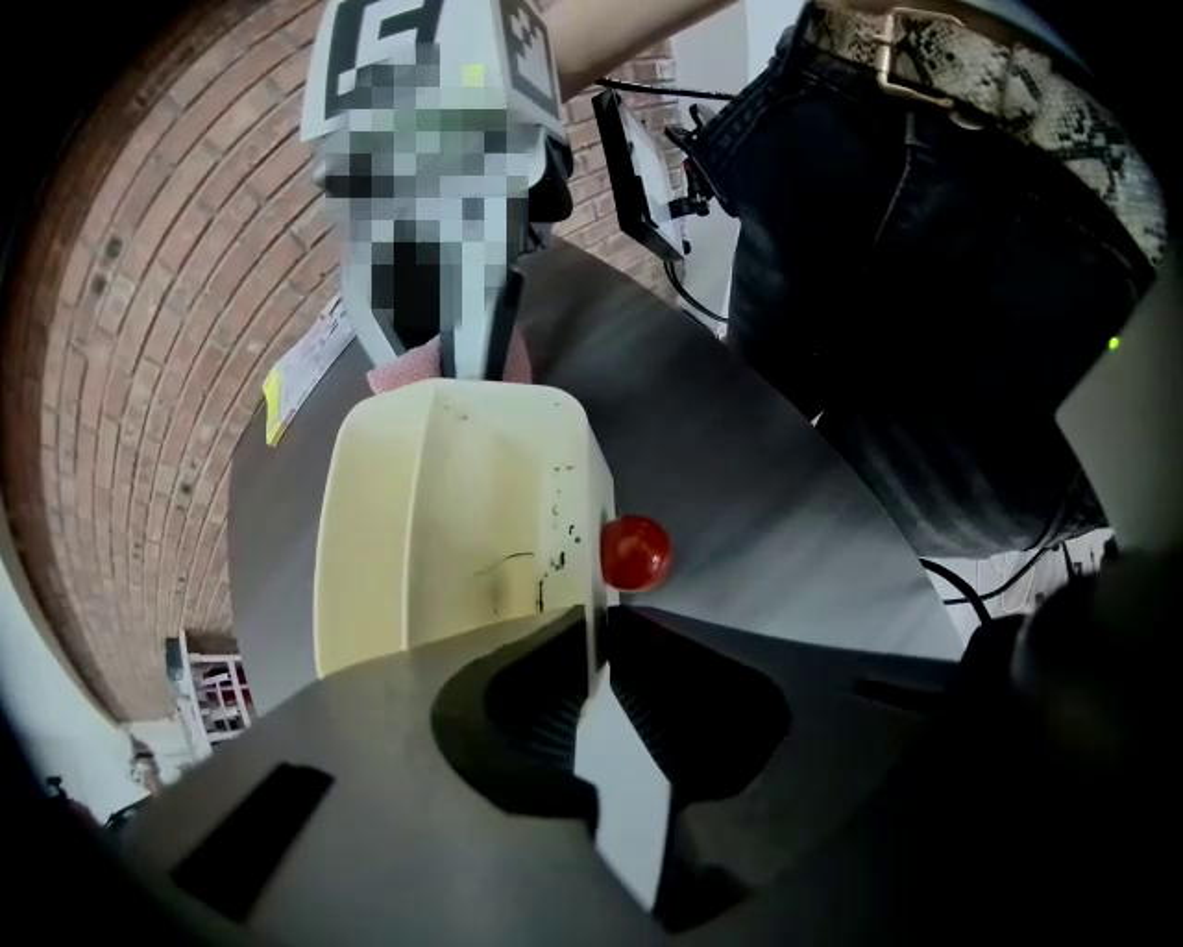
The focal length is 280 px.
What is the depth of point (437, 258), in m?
0.088
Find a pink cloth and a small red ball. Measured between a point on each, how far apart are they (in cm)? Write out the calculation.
Pink cloth: pixel (420, 363), depth ≈ 10.1 cm
Small red ball: pixel (634, 544), depth ≈ 11.1 cm
Gap in the image plane ≈ 11.6 cm
Depth gap = 11.1 - 10.1 = 1.0 cm
Distance = √(gap in the image plane² + depth gap²) = √(11.6² + 1.0²) = 11.6 cm
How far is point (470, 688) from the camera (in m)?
0.044
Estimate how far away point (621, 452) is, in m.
0.182
